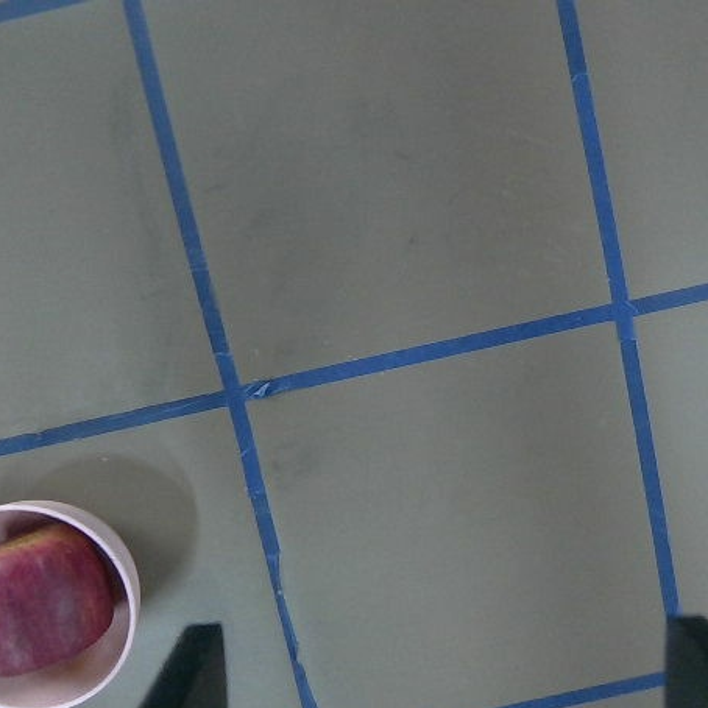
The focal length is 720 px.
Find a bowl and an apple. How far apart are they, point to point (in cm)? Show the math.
Bowl: pixel (56, 686), depth ≈ 40.4 cm
Apple: pixel (35, 601), depth ≈ 37.5 cm
Difference in the image plane ≈ 5.7 cm
Depth difference = 40.4 - 37.5 = 2.9 cm
Straight-line distance = sqrt(difference in the image plane^2 + depth difference^2) = sqrt(5.7^2 + 2.9^2) = 6.4 cm
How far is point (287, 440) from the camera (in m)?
0.431
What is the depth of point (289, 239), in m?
0.415
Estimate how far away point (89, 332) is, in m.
0.420
